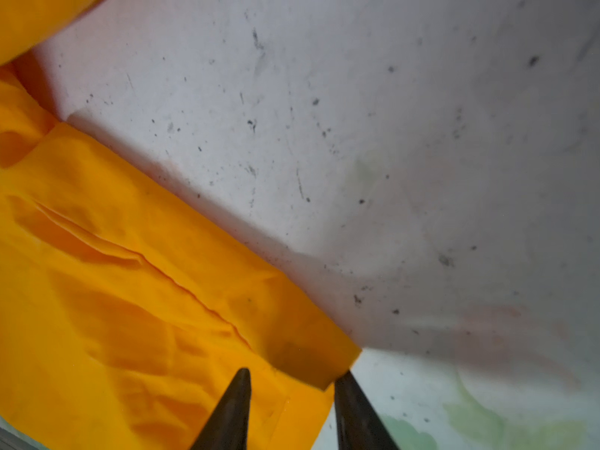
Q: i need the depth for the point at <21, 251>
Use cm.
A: Close to 17.4 cm.
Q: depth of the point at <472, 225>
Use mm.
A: About 82 mm from the camera.
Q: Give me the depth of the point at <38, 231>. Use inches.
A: Around 5.6 in.
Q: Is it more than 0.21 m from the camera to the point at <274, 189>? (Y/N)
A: N
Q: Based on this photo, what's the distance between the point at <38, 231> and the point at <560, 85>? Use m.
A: Estimated: 0.233 m.
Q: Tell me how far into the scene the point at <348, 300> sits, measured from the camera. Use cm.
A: Estimated at 10.3 cm.
